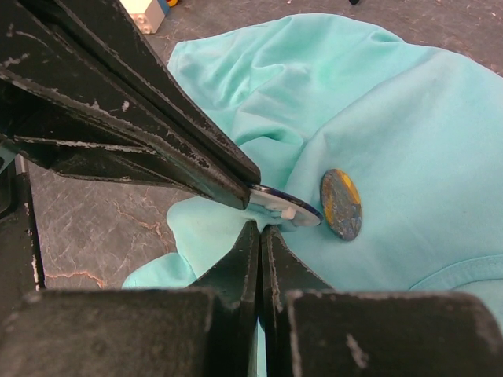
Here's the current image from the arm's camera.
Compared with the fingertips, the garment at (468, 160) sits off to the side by 16 centimeters right.
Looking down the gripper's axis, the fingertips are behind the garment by 10 centimeters.
